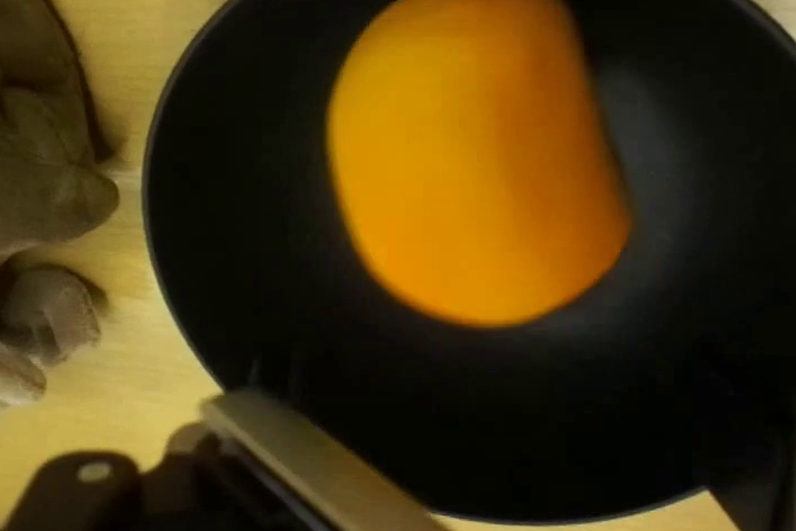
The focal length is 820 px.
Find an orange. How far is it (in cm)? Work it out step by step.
Location: (479, 150)
Edges: (335, 192), (599, 117)
Size in the image = √((599 - 335)² + (192 - 117)²) = 274 px
Physical size ≈ 5.8 cm
Distance = focal length · physical size / size in the image = 820 · 5.8 / 274 = 17.4 cm
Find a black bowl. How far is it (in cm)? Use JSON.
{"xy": [748, 306], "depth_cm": 21.2}
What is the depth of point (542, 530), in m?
0.339
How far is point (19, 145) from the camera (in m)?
0.252
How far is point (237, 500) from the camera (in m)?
0.105
